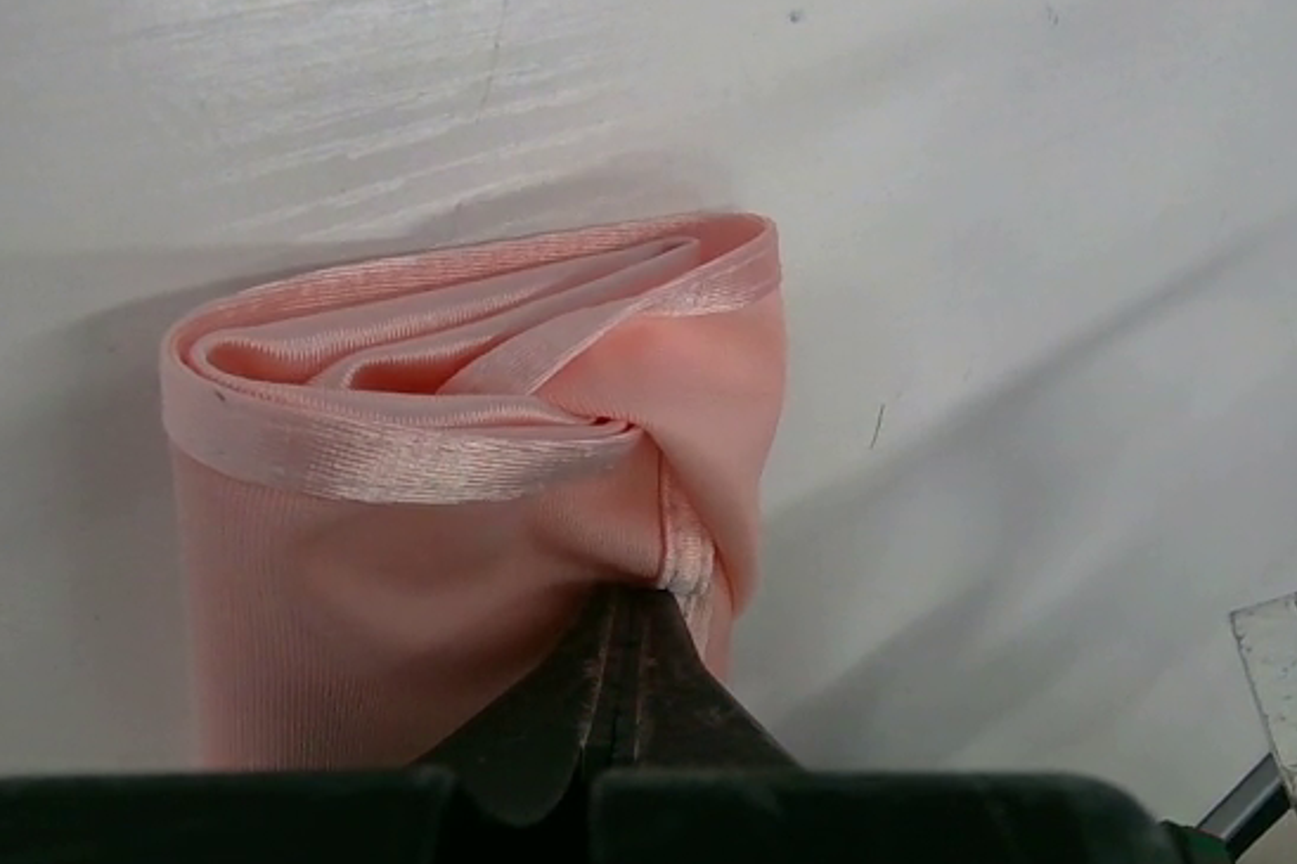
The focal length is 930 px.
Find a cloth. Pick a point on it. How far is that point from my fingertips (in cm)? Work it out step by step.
Where the fingertips would meet: pixel (632, 602), depth ≈ 14.9 cm
Cloth: pixel (439, 441), depth ≈ 10.4 cm
Ahead = object depth - fingertip depth = 10.4 - 14.9 = -4.5 cm
Right of the fingertips ≈ -2.0 cm
Down from the fingertips ≈ -2.3 cm
Total distance = √(ahead² + right² + down²) = √((-4.5)² + (-2.0)² + (-2.3)²) = 5.4 cm
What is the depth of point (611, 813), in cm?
3.4
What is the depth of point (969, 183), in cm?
17.1
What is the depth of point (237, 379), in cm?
9.8
